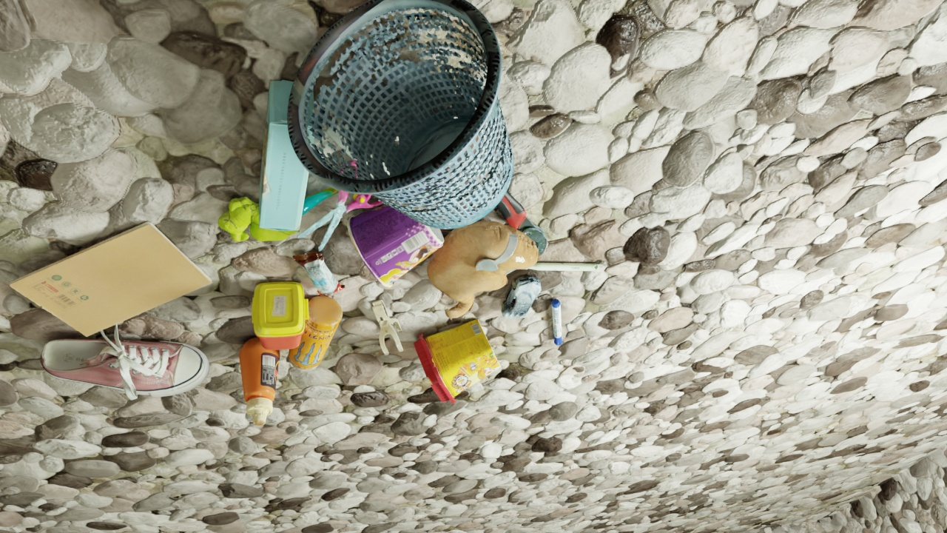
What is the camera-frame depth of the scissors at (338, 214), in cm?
85.7
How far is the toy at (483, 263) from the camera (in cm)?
103.3
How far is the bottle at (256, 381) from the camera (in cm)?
111.4
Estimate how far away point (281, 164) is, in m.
0.775
